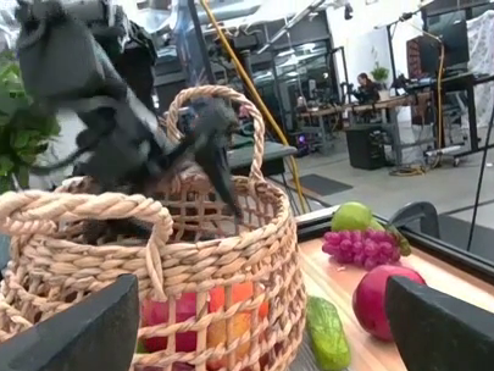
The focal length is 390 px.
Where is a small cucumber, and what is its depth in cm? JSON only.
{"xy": [325, 324], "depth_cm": 41.5}
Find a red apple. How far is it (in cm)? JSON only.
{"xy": [371, 288], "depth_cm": 41.9}
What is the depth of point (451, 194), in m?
3.56
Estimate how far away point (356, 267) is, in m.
0.62
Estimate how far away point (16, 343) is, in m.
0.07
